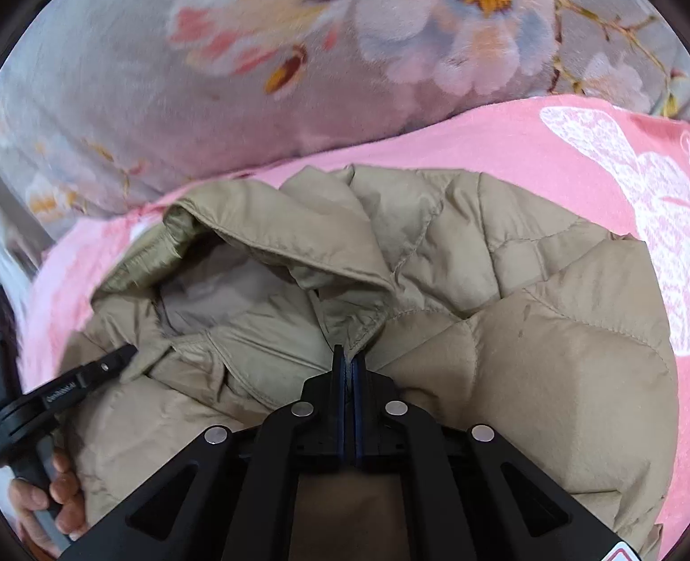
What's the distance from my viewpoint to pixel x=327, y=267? about 0.104 m
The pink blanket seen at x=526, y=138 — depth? about 0.182 m
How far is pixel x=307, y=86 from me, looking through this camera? about 0.202 m
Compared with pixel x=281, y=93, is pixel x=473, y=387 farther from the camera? no
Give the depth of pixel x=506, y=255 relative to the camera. about 0.102 m
